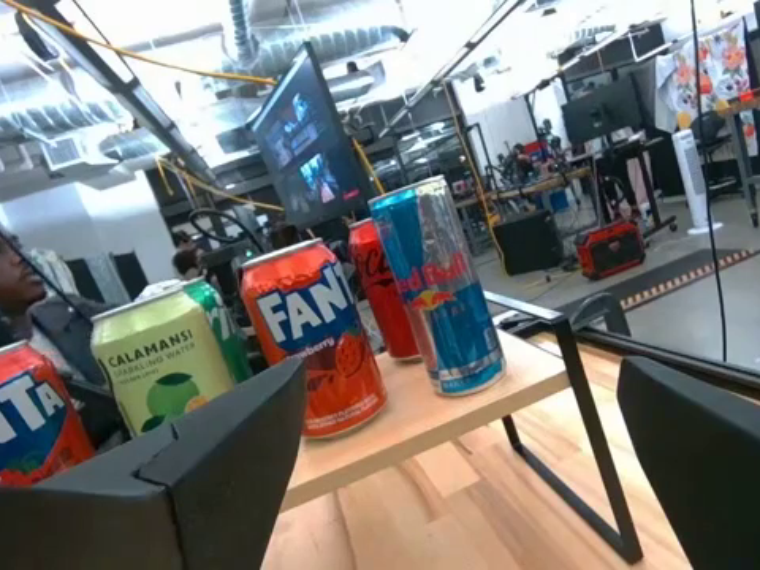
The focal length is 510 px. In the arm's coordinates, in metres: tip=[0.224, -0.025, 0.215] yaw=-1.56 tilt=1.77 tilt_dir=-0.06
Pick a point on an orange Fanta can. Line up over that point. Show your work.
Orange Fanta can: at (311, 342)
Where the gripper would land: below the picture
Offset right in the picture ≈ -0.086 m
Offset up in the picture ≈ 0.193 m
Picture right, in the arm's axes = (cos(yaw), sin(yaw)) = (cos(-1.56), sin(-1.56)) = (0.011, -1.000)
Picture up, in the arm's axes = (-sin(yaw), cos(yaw)) = (1.000, 0.011)
Move = offset right · picture right + offset up · picture up = -0.086 · (0.011, -1.000) + 0.193 · (1.000, 0.011) = (0.192, 0.088) m
Goal = tip + move = (0.224, -0.025) + (0.192, 0.088) = (0.416, 0.063) m
Distance to move = √(0.192² + 0.088²) = 0.211 m
Lined up already (within 0.02 m)? 0.211 ≥ 0.02, so no
